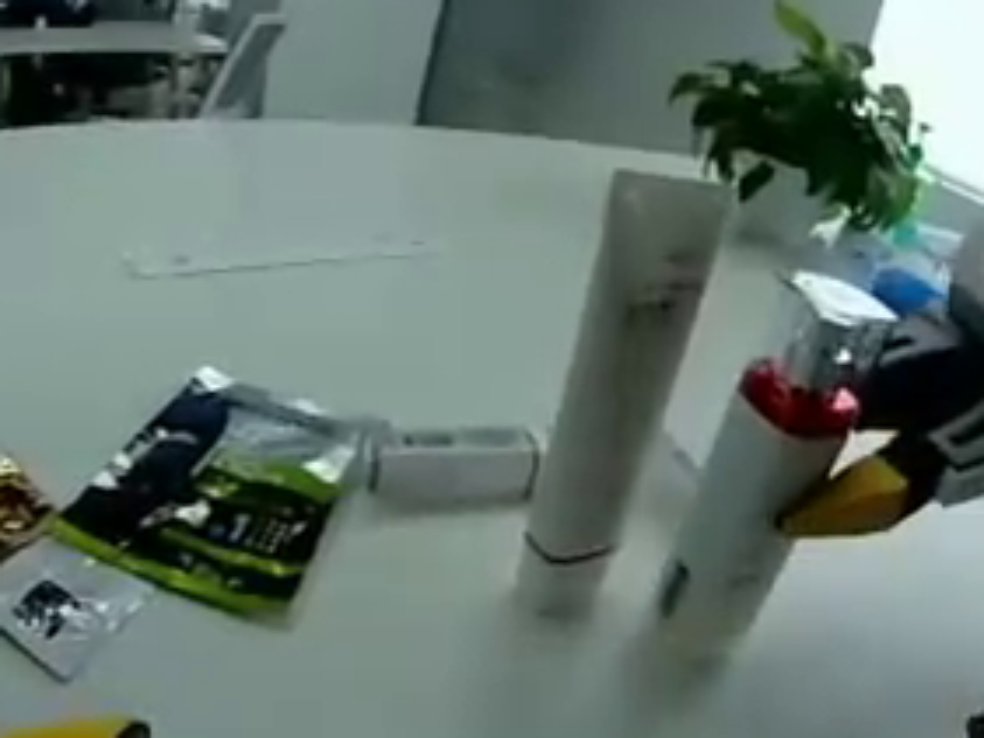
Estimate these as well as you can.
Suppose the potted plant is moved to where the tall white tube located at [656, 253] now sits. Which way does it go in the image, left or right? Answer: left
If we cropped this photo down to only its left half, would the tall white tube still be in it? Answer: no
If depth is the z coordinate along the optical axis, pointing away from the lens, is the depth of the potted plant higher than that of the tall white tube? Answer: yes
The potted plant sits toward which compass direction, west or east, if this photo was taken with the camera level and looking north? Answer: east
